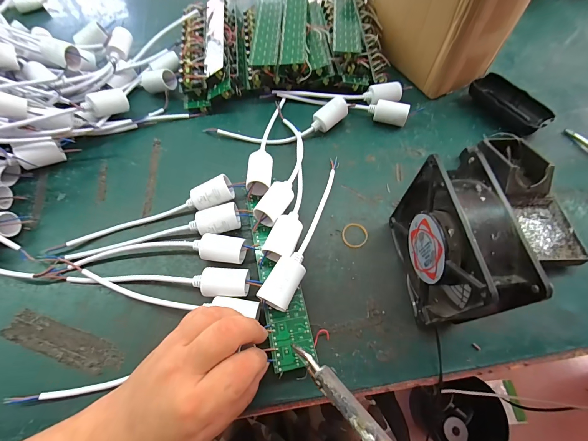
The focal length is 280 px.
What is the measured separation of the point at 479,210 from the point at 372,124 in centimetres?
24.3

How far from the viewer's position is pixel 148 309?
0.28 meters

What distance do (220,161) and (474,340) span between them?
351 mm

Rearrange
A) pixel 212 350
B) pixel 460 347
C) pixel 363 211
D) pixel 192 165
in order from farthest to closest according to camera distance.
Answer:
pixel 192 165 > pixel 363 211 > pixel 460 347 > pixel 212 350

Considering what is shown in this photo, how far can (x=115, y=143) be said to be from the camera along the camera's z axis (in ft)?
1.28

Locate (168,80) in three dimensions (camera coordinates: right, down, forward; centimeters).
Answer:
(-18.3, -20.2, 41.0)

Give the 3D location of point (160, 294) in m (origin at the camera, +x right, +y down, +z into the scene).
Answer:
(-0.137, 0.075, 0.290)

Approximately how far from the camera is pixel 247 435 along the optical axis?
0.37 metres

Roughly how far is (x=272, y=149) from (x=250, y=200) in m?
0.09

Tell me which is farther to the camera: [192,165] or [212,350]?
[192,165]

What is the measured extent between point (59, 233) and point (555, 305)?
537mm

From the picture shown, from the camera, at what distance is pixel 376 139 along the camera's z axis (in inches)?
15.40

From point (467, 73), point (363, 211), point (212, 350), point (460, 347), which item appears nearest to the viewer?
point (212, 350)

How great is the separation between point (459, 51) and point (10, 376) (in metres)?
0.61

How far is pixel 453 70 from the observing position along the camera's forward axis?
39.4cm

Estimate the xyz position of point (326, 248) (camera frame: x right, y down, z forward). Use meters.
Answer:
(0.036, 0.031, 0.314)

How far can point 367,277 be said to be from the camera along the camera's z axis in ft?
0.98

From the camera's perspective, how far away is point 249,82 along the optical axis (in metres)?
0.42

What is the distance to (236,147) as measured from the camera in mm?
387

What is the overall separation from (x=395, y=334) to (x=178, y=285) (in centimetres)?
22.2

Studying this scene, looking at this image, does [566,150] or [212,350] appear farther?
[566,150]

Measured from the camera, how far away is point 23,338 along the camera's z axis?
270 mm

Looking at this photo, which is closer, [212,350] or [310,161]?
[212,350]
